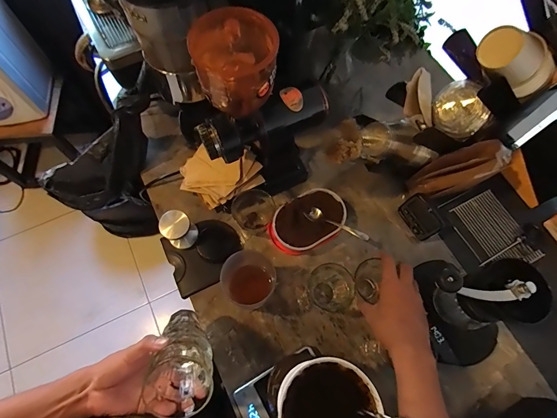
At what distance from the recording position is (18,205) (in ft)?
5.033

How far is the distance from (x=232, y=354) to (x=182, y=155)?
0.423 m

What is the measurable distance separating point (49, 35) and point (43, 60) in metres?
0.103

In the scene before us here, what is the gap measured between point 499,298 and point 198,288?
469 millimetres

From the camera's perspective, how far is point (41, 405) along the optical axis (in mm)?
375

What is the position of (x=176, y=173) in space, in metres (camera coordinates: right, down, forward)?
(-0.214, -0.075, 0.661)

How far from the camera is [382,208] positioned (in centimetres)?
66.7

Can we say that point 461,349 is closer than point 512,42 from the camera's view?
No

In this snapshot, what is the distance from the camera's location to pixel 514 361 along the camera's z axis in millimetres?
564

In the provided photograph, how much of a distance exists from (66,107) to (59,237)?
63.0cm

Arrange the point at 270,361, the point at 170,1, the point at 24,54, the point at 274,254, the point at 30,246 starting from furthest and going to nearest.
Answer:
1. the point at 30,246
2. the point at 24,54
3. the point at 274,254
4. the point at 270,361
5. the point at 170,1

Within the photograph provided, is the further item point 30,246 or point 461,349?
point 30,246

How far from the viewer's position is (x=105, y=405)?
395mm

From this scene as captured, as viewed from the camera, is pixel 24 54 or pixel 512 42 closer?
pixel 512 42

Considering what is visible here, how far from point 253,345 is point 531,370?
0.487 m

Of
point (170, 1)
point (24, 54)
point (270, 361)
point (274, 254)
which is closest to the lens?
point (170, 1)

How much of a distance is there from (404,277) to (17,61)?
1453 millimetres

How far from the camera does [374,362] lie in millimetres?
558

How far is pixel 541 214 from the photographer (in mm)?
691

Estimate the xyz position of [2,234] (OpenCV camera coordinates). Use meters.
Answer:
(-1.323, 0.124, 1.496)

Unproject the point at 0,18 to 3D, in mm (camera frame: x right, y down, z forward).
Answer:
(-941, -645, 1052)

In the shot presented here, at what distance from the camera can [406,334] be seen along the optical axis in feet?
1.378

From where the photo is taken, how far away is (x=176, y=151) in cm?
70.4
